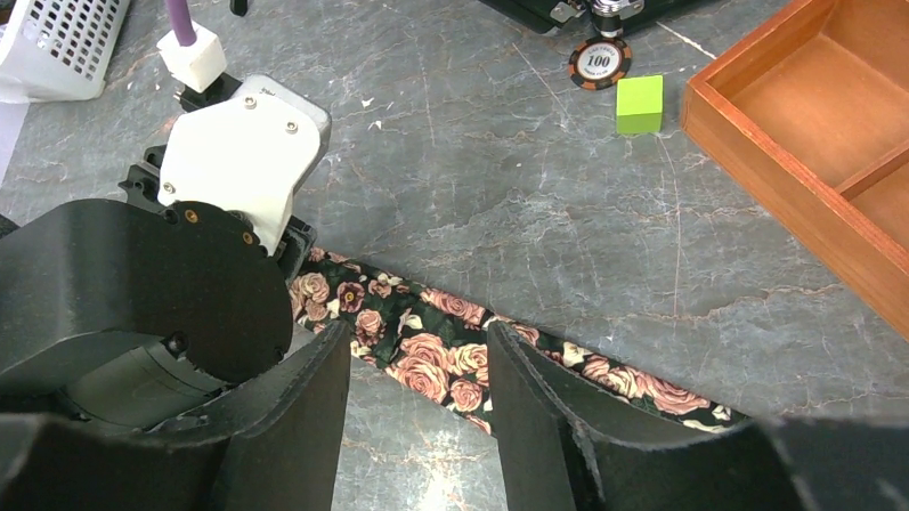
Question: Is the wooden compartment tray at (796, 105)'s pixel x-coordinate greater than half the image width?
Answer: Yes.

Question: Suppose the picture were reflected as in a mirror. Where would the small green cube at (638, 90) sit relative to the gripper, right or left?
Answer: Left.

